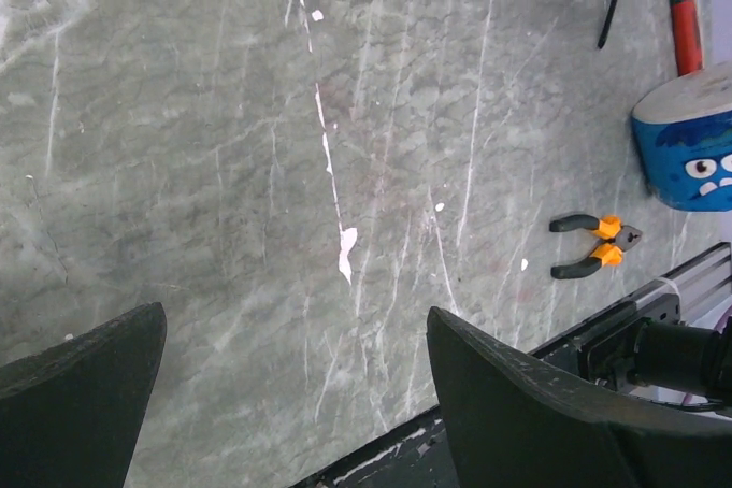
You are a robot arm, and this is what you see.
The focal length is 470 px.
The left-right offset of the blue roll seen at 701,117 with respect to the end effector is 34 cm right.
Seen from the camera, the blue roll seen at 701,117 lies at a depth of 39 cm.
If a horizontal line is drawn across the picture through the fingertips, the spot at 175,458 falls below it.
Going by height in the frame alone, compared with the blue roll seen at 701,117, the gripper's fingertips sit lower.
